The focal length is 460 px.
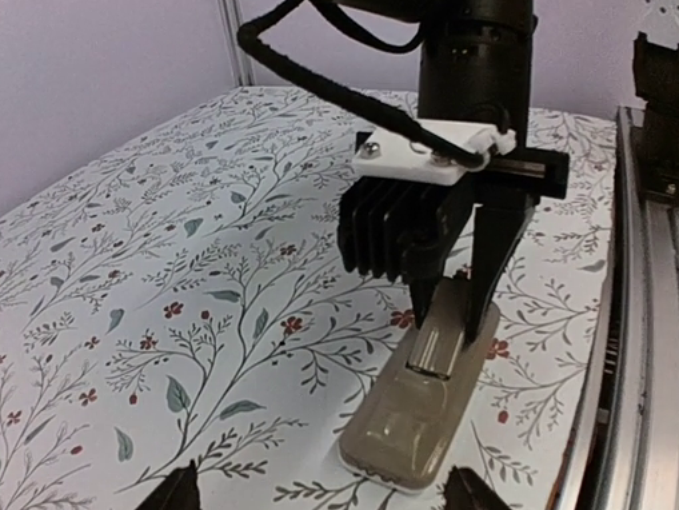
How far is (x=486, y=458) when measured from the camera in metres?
0.203

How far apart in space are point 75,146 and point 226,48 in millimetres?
395

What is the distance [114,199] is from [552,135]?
0.547 meters

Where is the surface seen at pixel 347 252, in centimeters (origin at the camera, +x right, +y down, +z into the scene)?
(0.2, -0.1, 14.2)

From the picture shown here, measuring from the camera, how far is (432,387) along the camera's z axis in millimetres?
215

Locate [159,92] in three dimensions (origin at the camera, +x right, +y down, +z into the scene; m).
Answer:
(-0.324, -0.295, 0.746)

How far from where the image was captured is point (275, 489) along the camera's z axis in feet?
0.664

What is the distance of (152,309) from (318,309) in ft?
0.426

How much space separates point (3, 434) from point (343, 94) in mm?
300

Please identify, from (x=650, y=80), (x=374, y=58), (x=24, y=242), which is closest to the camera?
(x=650, y=80)

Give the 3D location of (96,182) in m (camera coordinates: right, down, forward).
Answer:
(-0.336, -0.102, 0.564)

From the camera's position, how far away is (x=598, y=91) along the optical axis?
60.5 cm

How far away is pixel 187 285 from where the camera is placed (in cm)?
34.7

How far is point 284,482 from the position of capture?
0.205m

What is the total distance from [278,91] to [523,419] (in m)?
0.734

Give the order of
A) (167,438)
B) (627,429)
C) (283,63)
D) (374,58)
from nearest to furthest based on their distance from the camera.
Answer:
(283,63)
(627,429)
(167,438)
(374,58)

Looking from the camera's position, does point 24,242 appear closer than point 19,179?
Yes

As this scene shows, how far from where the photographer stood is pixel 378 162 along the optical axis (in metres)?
0.146

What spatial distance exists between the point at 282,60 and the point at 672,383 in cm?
26.7

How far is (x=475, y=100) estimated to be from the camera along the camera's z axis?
19.0cm

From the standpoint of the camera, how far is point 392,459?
18.8cm

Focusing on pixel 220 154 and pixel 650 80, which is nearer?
pixel 650 80

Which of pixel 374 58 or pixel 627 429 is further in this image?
pixel 374 58
